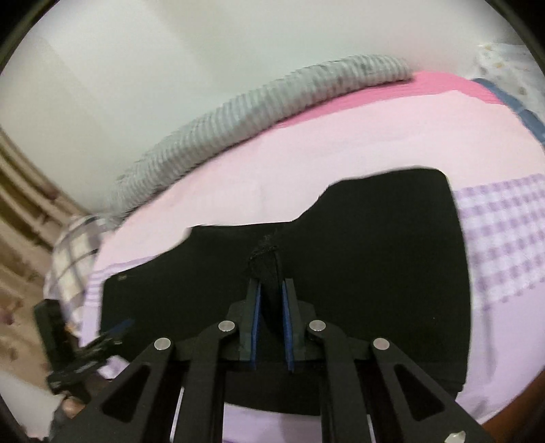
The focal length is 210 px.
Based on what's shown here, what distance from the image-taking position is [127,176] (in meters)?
0.658

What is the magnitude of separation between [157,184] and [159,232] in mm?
158

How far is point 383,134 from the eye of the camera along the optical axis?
294 millimetres

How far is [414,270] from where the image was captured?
0.578 feet

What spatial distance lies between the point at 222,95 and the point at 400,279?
558mm

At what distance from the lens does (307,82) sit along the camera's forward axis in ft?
1.248

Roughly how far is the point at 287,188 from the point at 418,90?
0.399 m

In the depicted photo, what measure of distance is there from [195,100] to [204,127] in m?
0.102

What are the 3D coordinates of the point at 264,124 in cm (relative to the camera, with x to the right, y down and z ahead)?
(-1.5, -23.8, 42.6)

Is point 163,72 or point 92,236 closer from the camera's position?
point 163,72

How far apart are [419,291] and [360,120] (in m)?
0.324

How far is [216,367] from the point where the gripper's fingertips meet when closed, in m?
0.074

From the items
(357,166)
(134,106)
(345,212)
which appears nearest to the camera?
(345,212)

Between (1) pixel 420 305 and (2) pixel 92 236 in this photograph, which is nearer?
(1) pixel 420 305

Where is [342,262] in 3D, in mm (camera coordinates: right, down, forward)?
(74, 32, 205)

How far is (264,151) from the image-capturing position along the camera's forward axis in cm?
41.8

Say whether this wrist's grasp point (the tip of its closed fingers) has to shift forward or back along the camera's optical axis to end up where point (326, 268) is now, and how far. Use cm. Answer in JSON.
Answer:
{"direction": "forward", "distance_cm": 7.6}

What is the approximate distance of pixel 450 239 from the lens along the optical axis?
0.176 meters

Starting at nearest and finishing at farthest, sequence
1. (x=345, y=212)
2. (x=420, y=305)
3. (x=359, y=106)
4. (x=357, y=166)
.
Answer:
1. (x=420, y=305)
2. (x=345, y=212)
3. (x=357, y=166)
4. (x=359, y=106)

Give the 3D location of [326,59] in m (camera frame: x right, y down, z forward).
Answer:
(0.138, -0.422, 0.371)

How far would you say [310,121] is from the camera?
15.75 inches

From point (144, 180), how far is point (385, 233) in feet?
1.914

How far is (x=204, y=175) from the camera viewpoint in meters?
0.484

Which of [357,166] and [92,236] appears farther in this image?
[92,236]

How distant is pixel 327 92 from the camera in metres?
0.392

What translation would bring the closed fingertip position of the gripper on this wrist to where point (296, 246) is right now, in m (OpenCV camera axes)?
(0.027, -0.020, 0.099)

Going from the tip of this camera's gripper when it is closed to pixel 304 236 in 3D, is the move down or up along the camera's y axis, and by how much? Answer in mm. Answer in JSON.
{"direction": "up", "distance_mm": 31}
